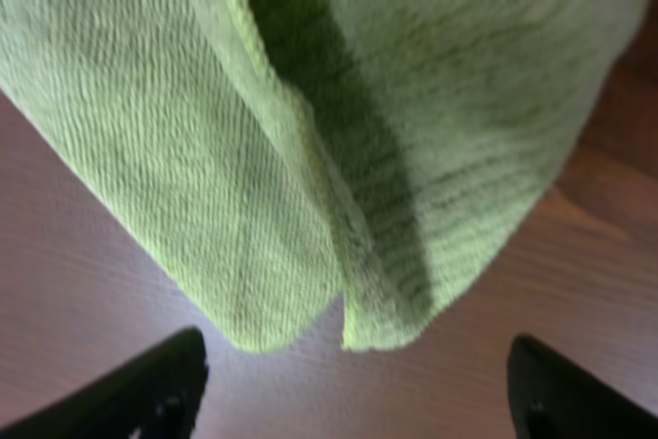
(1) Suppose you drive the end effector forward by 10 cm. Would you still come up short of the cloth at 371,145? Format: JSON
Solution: {"estimate": false}
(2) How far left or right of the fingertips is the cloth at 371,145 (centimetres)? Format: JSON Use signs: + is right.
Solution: {"right_cm": 0.5}
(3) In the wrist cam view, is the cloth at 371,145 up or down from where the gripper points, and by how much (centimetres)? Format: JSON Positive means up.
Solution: {"up_cm": 4.0}
